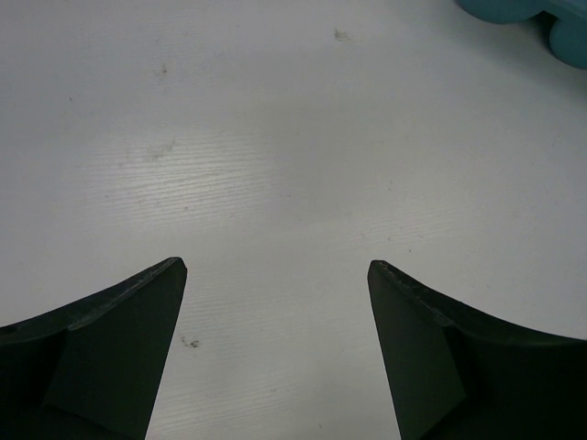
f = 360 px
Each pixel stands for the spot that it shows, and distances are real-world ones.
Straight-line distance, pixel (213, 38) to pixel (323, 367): 35.4 cm.
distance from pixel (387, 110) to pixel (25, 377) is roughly 38.8 cm
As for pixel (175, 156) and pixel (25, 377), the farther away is pixel (175, 156).
